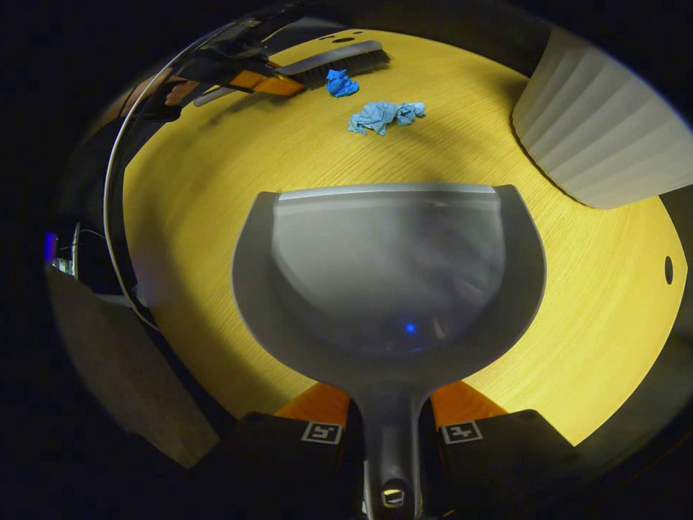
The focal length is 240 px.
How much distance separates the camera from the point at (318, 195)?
approximately 17.4 centimeters

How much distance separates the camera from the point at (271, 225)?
approximately 18.0 centimeters

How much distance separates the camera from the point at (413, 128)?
approximately 18.6 centimeters

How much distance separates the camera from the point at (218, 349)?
approximately 21.2 centimeters

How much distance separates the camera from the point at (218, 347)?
approximately 21.2 centimeters

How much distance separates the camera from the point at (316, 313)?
approximately 16.0 centimeters

